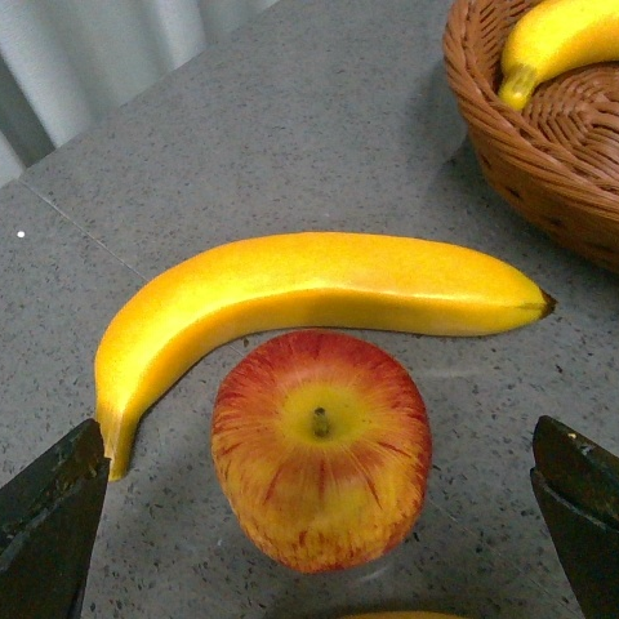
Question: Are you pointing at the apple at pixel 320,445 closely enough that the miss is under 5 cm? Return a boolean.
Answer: True

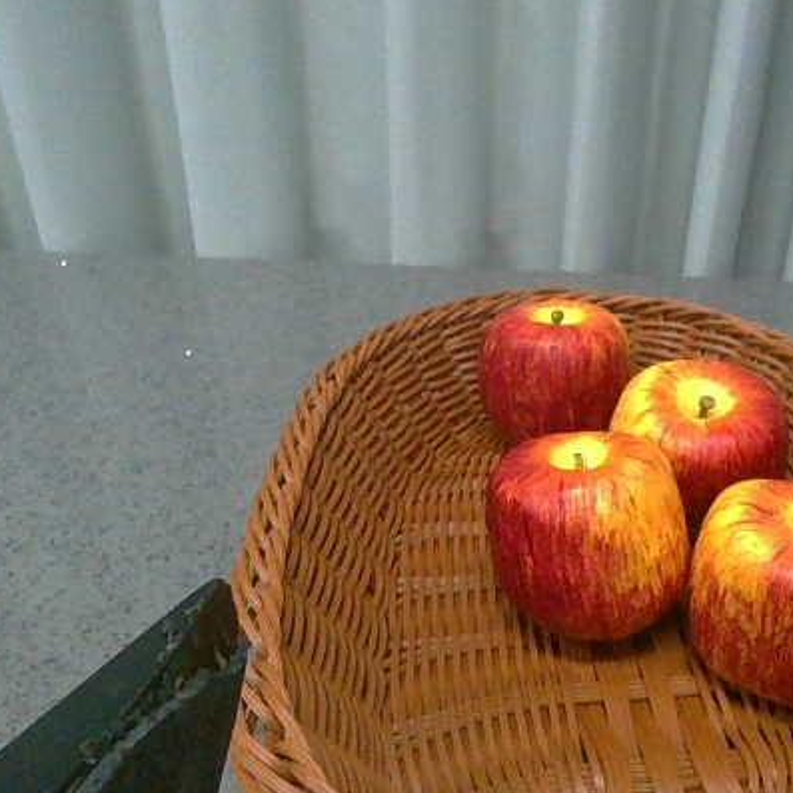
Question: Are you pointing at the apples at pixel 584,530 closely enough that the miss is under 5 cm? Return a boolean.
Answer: False

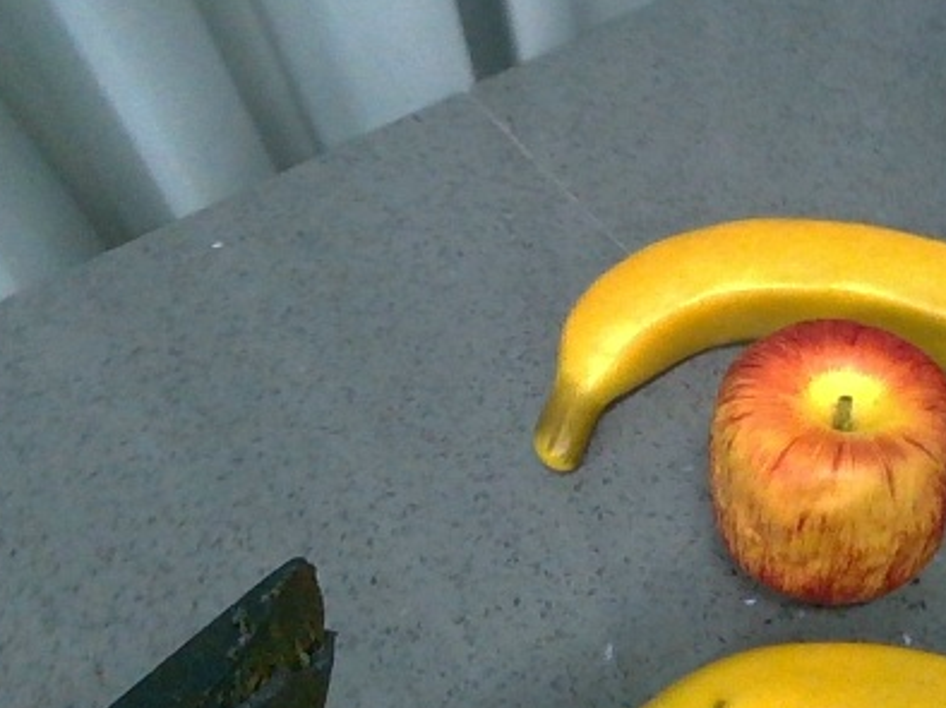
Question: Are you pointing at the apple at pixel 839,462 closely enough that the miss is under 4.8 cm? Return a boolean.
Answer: False

